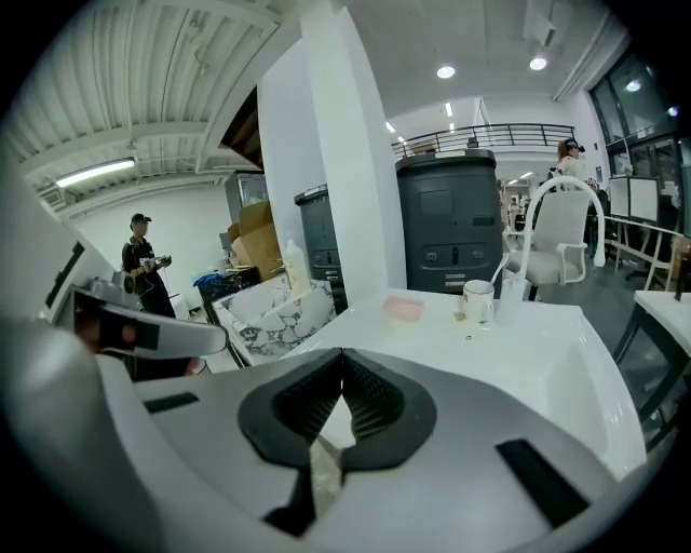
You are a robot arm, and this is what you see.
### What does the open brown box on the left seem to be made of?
It seems to be made of cardboard.

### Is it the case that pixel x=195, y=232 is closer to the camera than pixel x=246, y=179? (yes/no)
no

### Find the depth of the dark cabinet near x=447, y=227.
67.4 centimetres

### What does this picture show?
It is a fisheye view over a gripper in a bright, white workshop-like room, with a white sink, a mug, large dark containers, an office chair and people in the background.

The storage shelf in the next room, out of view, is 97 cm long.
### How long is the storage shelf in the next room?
The storage shelf is 97 cm long.

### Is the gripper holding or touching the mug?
No, the mug is standing on the white surface beyond the gripper.

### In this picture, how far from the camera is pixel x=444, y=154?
52.9 centimetres

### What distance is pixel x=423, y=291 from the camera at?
80.4 centimetres

